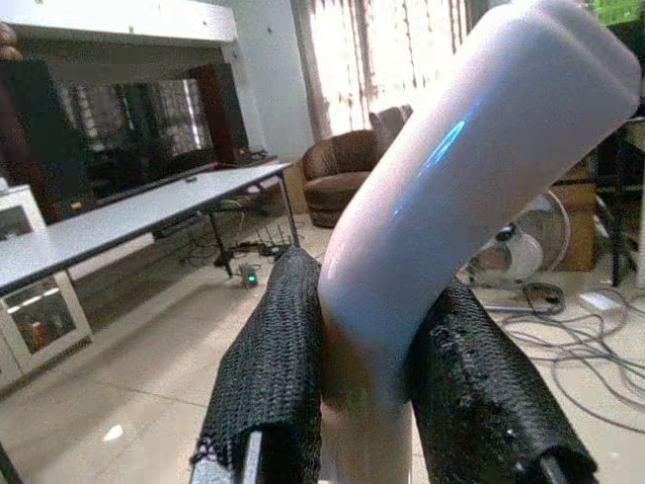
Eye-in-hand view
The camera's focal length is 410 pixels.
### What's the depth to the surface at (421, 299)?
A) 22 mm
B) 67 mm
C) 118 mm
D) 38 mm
B) 67 mm

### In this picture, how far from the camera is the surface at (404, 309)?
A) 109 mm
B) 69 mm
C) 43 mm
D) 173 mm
B) 69 mm

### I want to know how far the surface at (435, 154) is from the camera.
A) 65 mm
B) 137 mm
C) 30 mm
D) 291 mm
A) 65 mm

